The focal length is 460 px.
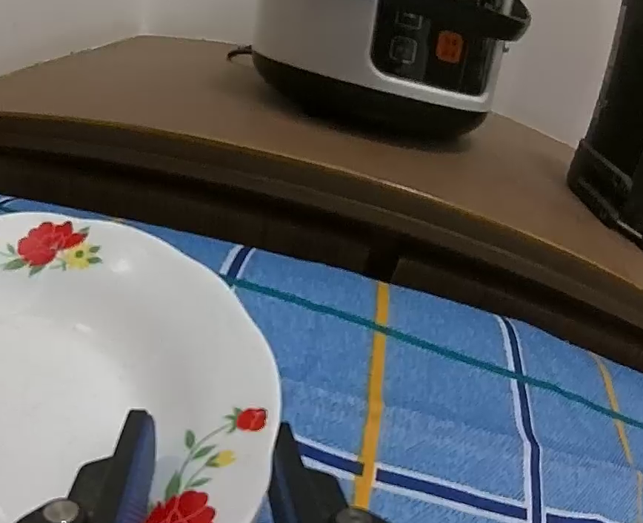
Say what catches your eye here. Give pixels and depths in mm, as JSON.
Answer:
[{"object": "rice cooker", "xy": [383, 1], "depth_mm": 260}, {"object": "blue checked cloth", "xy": [479, 403], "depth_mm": 196}, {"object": "flowered plate", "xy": [12, 349], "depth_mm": 132}, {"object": "wooden sideboard", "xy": [220, 149], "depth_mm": 262}]

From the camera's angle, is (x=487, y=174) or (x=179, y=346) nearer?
(x=179, y=346)

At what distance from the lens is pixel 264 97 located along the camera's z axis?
14.30 inches

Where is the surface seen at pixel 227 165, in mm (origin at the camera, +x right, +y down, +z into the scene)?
(-55, -59, 267)

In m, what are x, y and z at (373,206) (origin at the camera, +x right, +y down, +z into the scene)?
(0.032, -0.033, 0.268)

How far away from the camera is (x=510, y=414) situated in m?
0.196

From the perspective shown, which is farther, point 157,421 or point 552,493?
point 552,493

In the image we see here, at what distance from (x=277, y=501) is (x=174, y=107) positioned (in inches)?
11.27

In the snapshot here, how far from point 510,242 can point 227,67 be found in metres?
0.338

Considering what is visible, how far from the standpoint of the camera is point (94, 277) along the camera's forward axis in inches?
6.17

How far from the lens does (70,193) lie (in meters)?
0.289

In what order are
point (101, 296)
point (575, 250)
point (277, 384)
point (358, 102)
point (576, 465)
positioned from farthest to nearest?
point (358, 102) → point (575, 250) → point (576, 465) → point (101, 296) → point (277, 384)

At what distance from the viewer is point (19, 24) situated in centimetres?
33.2

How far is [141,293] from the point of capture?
6.02 inches

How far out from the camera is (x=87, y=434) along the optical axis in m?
0.117

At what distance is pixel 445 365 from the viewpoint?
0.694ft

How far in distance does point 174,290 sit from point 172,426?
51mm

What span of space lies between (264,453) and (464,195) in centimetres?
22.5
